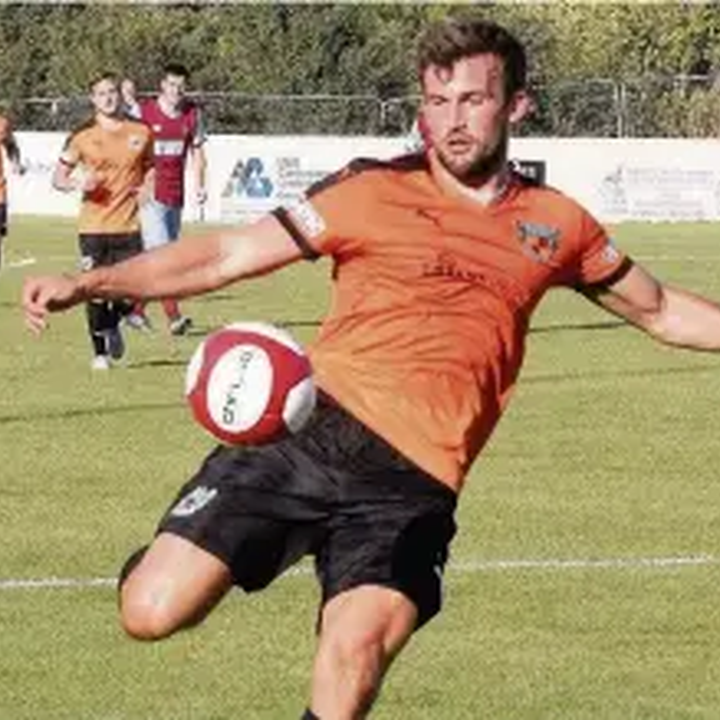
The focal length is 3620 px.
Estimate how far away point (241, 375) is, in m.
8.867
